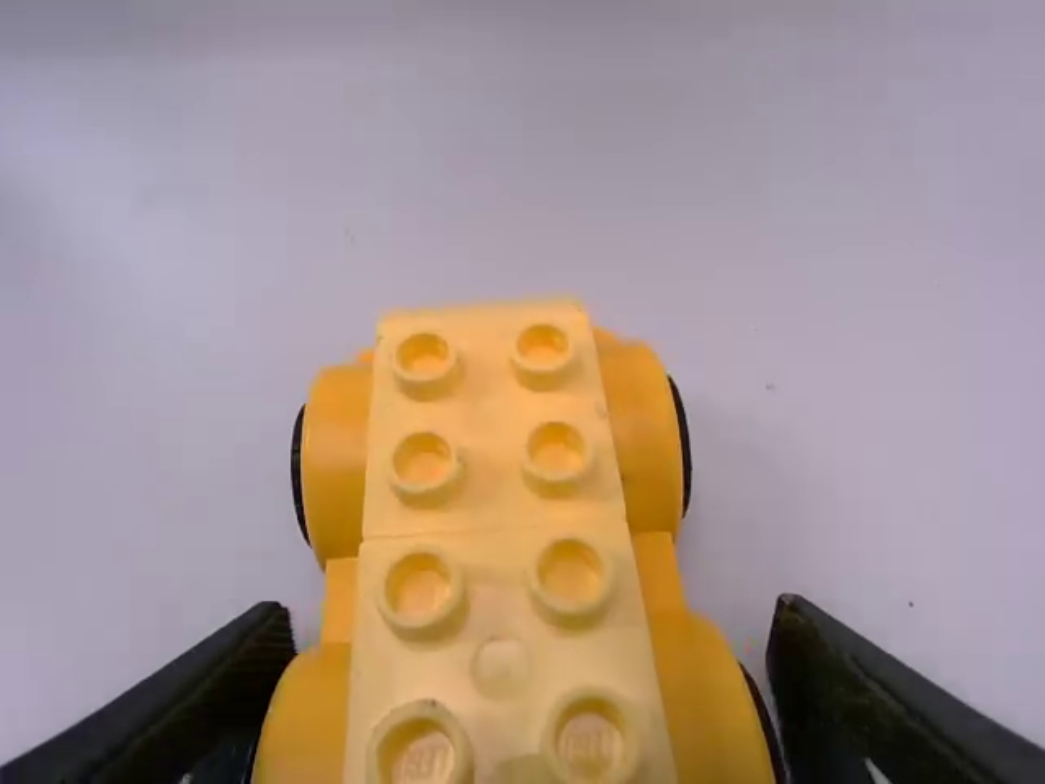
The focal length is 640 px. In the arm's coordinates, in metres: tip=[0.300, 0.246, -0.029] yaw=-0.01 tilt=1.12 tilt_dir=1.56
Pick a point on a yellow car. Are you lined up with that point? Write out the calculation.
Yellow car: at (492, 492)
Going straight down, the gripper lands at: (529, 634)
Gap right in the image ≈ -0.004 m
Gap up in the image ≈ 0.006 m
Image right, in the arm's axes = (cos(yaw), sin(yaw)) = (cos(-0.01), sin(-0.01)) = (1.000, -0.010)
Image up, in the arm's axes = (-sin(yaw), cos(yaw)) = (0.010, 1.000)
Move = gap right · image right + gap up · image up = -0.004 · (1.000, -0.010) + 0.006 · (0.010, 1.000) = (-0.004, 0.006) m
Target = tip + move = (0.300, 0.246) + (-0.004, 0.006) = (0.296, 0.252) m
Length of the move = √((-0.004)² + 0.006²) = 0.007 m
Lined up (within 0.02 m)? 0.007 < 0.02, so yes
